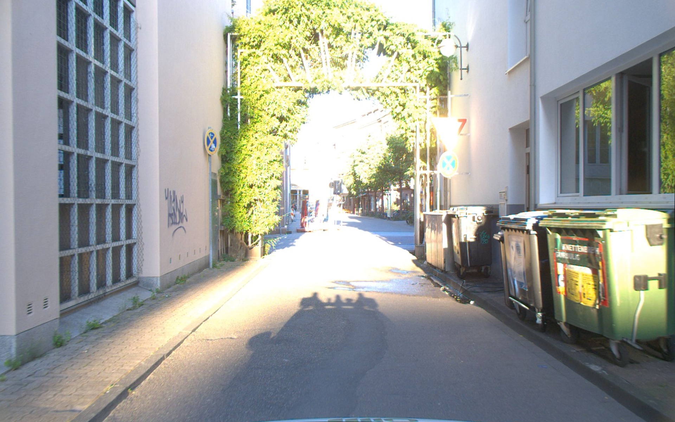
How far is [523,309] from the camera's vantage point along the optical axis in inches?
287

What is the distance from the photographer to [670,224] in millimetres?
4955

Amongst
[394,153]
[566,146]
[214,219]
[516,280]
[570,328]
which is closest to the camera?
[570,328]

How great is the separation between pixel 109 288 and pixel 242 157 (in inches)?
297

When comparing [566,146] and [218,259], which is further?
[218,259]

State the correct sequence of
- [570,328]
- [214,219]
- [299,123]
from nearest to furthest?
1. [570,328]
2. [214,219]
3. [299,123]

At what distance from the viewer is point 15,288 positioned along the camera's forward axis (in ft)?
16.4

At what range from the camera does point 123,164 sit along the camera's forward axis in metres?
8.70

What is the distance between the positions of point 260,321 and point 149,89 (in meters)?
4.38

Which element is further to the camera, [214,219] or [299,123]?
[299,123]

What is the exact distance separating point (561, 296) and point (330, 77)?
10.7m

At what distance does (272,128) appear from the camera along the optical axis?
15.5 metres

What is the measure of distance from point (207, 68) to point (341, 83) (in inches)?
150

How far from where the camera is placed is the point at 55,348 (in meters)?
5.66

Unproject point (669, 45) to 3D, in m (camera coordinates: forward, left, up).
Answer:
(5.93, -3.41, 1.62)

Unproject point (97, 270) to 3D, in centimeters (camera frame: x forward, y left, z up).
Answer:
(766, 331, -81)

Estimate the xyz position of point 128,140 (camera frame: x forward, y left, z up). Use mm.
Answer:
(9299, 3510, 1055)

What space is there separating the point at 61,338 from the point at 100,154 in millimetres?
2797

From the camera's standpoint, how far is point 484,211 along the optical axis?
36.2ft

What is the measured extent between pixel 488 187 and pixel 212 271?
249 inches

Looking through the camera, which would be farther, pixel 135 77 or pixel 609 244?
pixel 135 77

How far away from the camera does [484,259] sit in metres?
11.1

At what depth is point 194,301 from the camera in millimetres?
8750
